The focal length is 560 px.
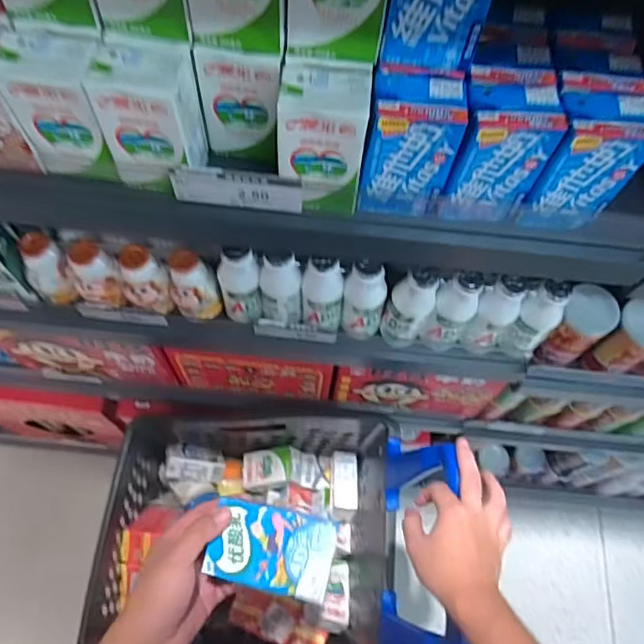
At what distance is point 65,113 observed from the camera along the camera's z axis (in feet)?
1.349

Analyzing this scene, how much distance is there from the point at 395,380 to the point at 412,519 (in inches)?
10.97

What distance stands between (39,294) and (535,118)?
22.97 inches

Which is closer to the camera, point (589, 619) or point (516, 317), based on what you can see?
point (516, 317)

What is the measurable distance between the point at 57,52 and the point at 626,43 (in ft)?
1.349

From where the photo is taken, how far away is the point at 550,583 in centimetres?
128.3

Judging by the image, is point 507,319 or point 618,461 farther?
point 618,461

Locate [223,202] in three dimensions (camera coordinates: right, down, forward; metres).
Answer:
(-0.081, -0.099, 0.462)

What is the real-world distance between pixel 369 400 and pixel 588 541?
789 millimetres

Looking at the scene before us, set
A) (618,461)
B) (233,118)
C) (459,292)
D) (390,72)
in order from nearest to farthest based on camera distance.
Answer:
(390,72) < (233,118) < (459,292) < (618,461)

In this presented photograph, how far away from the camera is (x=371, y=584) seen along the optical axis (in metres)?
0.837

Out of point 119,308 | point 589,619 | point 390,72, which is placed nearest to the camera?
point 390,72

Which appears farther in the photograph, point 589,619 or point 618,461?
point 589,619

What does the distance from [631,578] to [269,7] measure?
1.452 m

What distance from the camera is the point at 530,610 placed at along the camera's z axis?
127.7cm

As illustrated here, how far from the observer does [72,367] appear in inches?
36.19

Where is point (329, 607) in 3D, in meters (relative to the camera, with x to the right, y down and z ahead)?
(0.013, 0.465, 0.905)

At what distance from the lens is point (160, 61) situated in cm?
38.8

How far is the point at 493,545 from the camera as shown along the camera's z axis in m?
0.545

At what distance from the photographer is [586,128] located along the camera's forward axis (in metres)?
0.378

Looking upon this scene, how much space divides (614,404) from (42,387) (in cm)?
100.6

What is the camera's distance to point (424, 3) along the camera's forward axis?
35.2 cm

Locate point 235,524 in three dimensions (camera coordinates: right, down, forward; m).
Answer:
(-0.074, 0.174, 0.477)
